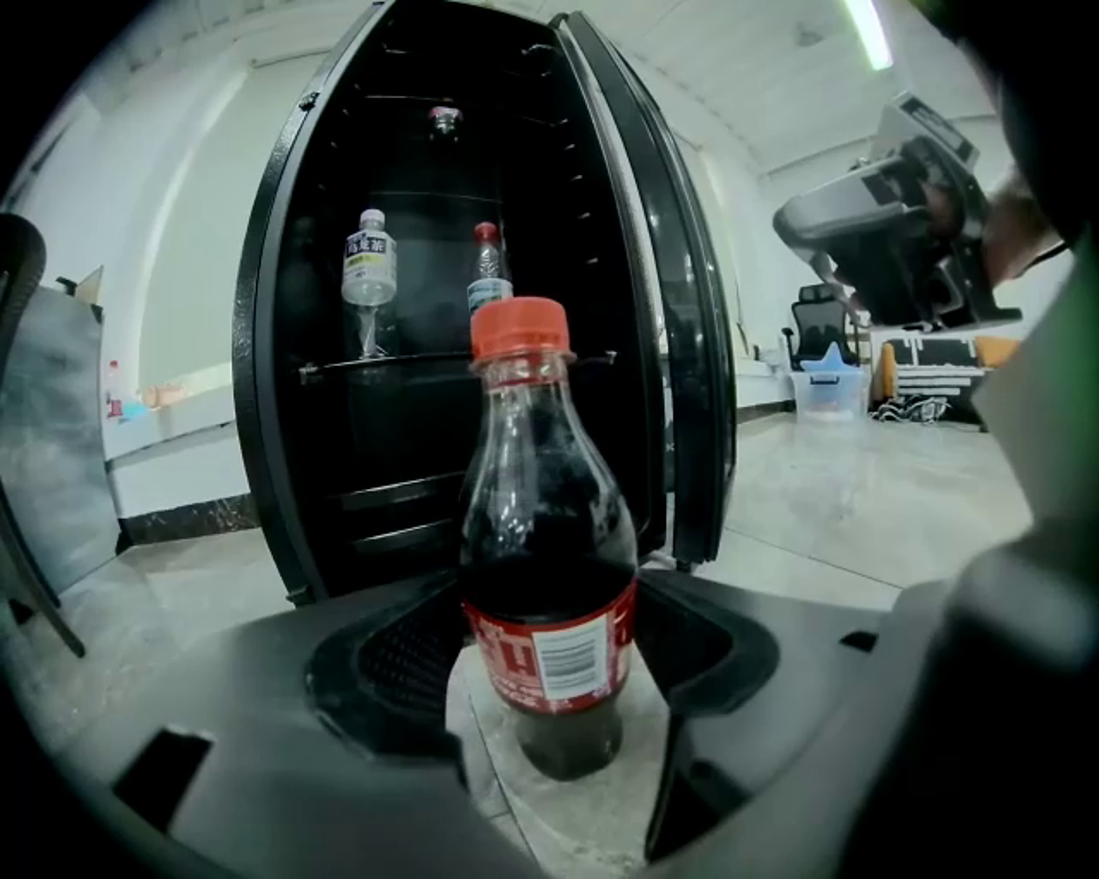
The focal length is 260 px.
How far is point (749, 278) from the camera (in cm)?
158.8
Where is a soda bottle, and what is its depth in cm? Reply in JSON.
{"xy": [546, 569], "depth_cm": 6.2}
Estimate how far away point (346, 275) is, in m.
0.210
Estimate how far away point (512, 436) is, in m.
0.072
